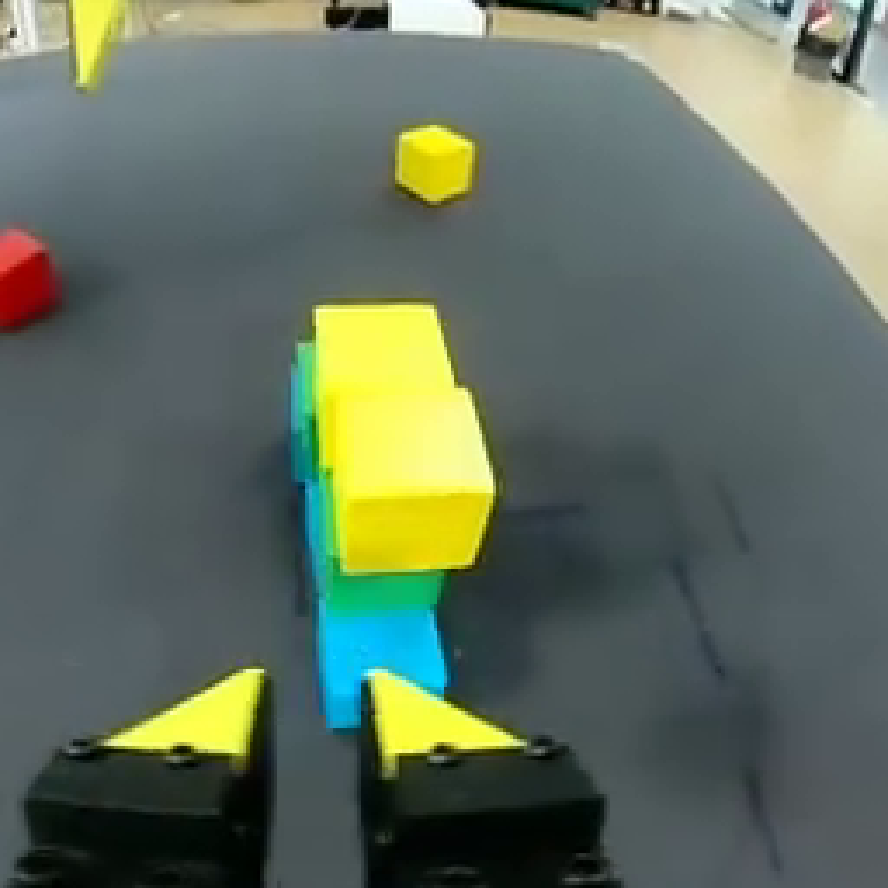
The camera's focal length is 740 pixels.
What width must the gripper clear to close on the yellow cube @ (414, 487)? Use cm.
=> approximately 3.2 cm
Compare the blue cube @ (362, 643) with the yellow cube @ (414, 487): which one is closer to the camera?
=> the yellow cube
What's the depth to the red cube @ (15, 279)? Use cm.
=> approximately 30.1 cm
